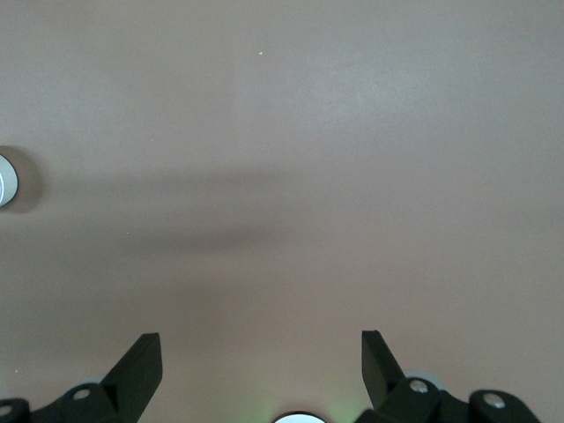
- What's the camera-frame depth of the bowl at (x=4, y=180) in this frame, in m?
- About 0.572 meters.
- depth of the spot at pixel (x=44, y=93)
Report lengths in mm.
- That's 572 millimeters.
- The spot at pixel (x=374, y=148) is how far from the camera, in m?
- Around 0.564 meters.
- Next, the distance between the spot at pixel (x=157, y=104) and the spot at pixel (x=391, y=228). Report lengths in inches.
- 17.8 inches or so.
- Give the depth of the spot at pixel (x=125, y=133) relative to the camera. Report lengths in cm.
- It's roughly 58.1 centimeters from the lens.
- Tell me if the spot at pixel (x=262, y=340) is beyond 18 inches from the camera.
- yes
